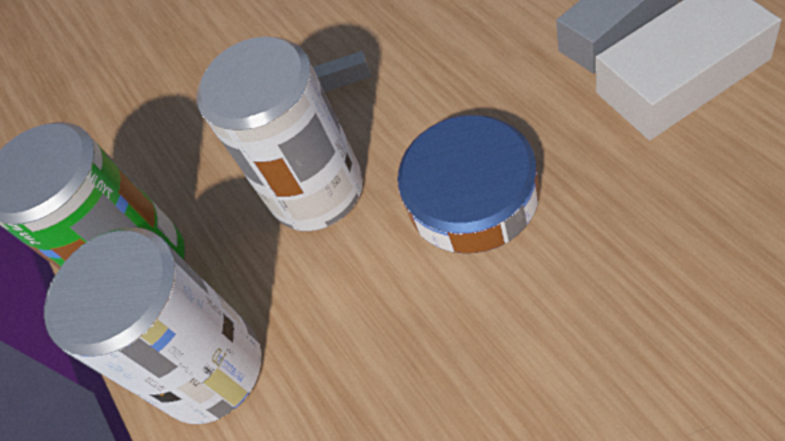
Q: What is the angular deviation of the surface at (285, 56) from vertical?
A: 90 degrees.
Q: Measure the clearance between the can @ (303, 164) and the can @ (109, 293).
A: 2.6 in.
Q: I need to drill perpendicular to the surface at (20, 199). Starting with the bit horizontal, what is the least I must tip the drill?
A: 90 degrees.
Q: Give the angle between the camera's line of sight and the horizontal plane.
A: 58 degrees.
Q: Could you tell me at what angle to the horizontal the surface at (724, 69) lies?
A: 90 degrees.
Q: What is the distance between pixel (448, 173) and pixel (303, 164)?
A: 3.4 in.
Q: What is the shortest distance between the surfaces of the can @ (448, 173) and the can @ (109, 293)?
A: 4.6 in.
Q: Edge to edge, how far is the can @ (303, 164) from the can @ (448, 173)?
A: 1.2 in.
